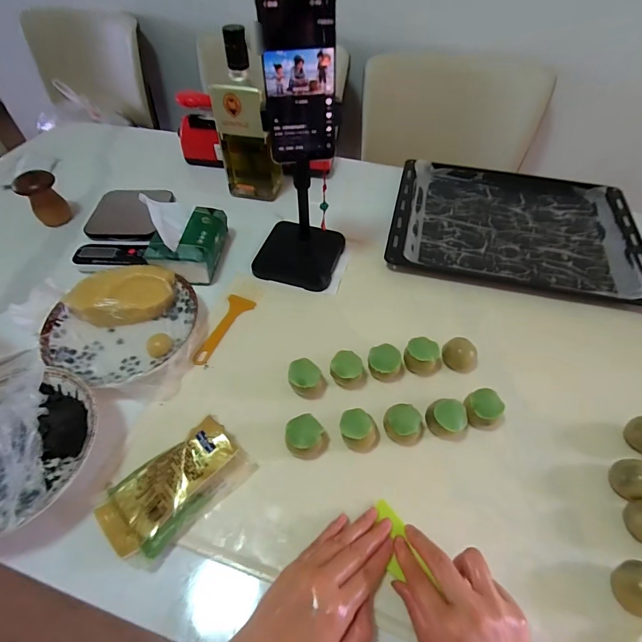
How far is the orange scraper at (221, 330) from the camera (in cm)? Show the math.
Edges: (249, 299), (193, 363)
Real size ≈ 11.8 cm
Size in pixels = √((249 − 193)² + (363 − 299)²) = 85 px
Focal length ≈ 390 px
Distance = focal length × real size ÷ size in pixels = 390 × 11.8 ÷ 85 = 54.1 cm
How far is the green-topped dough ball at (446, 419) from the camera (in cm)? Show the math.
Edges: (425, 419), (467, 419)
Real size ≈ 4.8 cm
Size in pixels = 467 − 425 = 42 px
Distance = focal length × real size ÷ size in pixels = 390 × 4.8 ÷ 42 = 44.6 cm
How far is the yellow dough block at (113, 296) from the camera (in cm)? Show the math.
Edges: (64, 304), (174, 287)
Real size ≈ 15.4 cm
Size in pixels = √((174 − 64)² + (304 − 287)²) = 111 px
Distance = focal length × real size ÷ size in pixels = 390 × 15.4 ÷ 111 = 54.1 cm
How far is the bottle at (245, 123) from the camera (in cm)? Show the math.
Edges: (223, 25), (261, 200)
Real size ≈ 29.7 cm
Size in pixels = √((261 − 223)² + (200 − 25)²) = 179 px
Distance = focal length × real size ÷ size in pixels = 390 × 29.7 ÷ 179 = 64.7 cm
